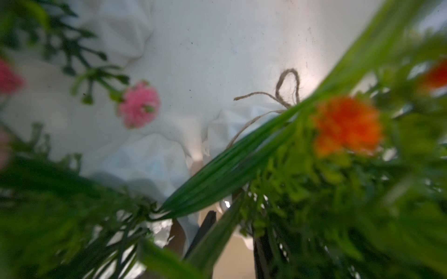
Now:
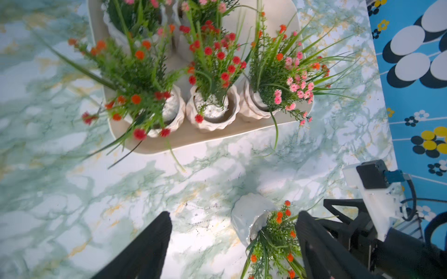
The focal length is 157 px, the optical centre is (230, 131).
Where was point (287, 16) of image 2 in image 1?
out of view
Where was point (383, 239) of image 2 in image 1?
out of view
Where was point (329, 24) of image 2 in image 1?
out of view
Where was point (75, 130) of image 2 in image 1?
out of view
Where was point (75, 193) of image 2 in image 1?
out of view
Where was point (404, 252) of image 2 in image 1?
out of view
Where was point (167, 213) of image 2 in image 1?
moved
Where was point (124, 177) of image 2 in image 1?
out of view
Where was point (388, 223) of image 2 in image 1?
out of view
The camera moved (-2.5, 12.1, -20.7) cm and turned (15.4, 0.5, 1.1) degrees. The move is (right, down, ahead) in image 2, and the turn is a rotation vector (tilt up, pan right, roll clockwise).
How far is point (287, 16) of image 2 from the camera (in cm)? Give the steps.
In image 1: out of view, so can't triangulate
Depth by eye ≈ 34.4 cm
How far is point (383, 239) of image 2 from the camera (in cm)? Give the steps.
In image 1: out of view, so can't triangulate
Depth by eye ≈ 20.8 cm
